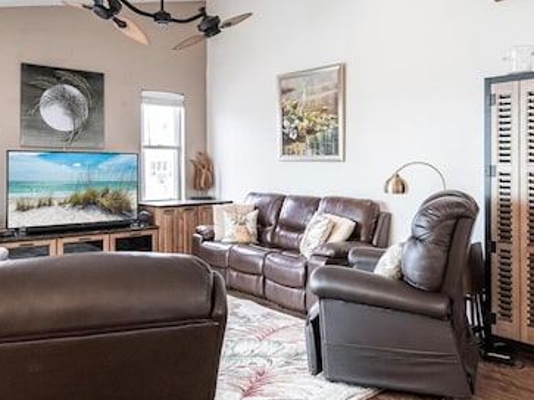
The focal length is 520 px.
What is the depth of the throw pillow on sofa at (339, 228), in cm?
488.1
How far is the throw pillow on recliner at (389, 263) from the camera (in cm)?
309.2
